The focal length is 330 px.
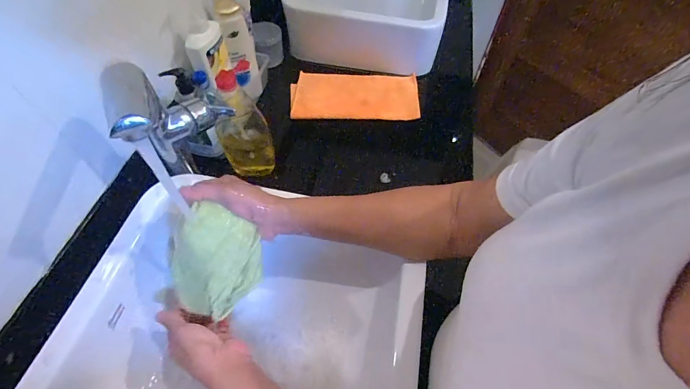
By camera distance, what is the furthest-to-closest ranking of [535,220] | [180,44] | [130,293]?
[180,44], [130,293], [535,220]

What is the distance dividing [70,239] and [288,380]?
361 millimetres

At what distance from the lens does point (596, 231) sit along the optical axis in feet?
0.699

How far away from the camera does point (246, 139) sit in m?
0.583

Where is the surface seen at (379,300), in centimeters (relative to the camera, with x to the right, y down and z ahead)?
(4.8, 14.6, 46.3)

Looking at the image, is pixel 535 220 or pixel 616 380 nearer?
pixel 616 380

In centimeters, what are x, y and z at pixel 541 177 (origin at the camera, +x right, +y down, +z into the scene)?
(17.0, -1.5, 28.9)

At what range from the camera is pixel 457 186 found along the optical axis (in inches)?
15.58

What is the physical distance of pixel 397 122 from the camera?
75.5cm

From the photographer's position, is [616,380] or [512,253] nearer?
[616,380]

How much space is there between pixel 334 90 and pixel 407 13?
47.7 centimetres

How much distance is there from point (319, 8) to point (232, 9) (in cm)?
21.3

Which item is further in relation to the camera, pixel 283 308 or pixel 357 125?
pixel 357 125

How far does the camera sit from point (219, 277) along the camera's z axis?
37.6 cm

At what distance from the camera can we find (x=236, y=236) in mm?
388

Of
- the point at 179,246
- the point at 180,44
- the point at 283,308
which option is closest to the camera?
the point at 179,246

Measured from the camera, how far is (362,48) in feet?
2.598

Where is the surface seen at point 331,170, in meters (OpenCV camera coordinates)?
(-0.035, -0.059, 0.833)

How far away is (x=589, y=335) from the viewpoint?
0.187 metres

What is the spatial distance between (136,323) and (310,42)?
0.676 metres

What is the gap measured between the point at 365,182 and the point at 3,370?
27.07 inches

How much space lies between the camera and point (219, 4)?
61.3 cm

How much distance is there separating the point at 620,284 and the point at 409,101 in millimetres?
656
